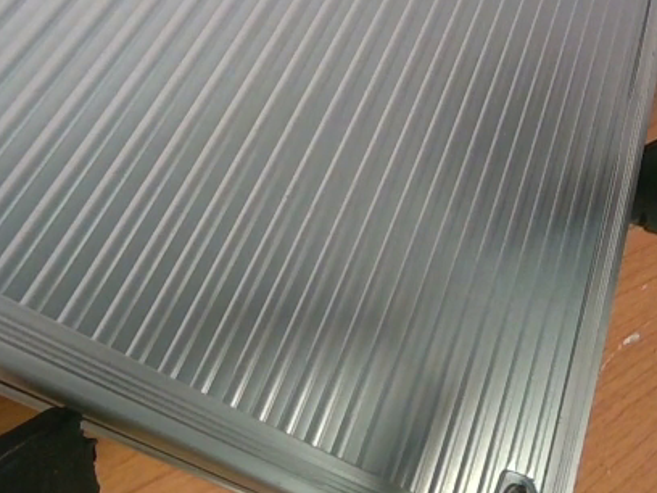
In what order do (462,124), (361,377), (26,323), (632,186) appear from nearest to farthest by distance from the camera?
(26,323), (361,377), (462,124), (632,186)

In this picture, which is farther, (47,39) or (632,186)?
(632,186)

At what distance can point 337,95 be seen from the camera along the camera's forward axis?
0.113 meters

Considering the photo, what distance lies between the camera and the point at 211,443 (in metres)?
0.089

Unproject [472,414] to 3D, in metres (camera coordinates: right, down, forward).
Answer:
(0.026, 0.030, 0.111)

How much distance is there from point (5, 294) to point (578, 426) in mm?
103

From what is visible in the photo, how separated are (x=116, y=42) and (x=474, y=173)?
6.9 centimetres

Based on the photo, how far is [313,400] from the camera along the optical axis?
97mm

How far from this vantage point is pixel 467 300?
116 millimetres

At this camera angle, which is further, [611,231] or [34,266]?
[611,231]

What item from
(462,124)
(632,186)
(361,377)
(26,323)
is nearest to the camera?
(26,323)

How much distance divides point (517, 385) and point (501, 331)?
10 millimetres

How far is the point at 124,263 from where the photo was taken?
3.50 inches

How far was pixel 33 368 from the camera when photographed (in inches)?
3.19

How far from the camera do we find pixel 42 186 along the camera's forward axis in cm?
8.6

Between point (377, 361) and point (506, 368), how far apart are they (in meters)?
0.028

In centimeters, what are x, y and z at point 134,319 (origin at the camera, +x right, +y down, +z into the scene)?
(-2.6, 1.0, 8.8)

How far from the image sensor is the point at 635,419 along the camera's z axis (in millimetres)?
223

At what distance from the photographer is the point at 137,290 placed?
89 millimetres

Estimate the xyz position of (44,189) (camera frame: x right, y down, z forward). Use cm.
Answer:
(-3.8, -0.8, 8.6)

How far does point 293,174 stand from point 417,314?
3.2cm

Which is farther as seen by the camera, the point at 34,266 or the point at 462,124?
the point at 462,124

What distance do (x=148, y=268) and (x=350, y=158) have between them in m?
0.040
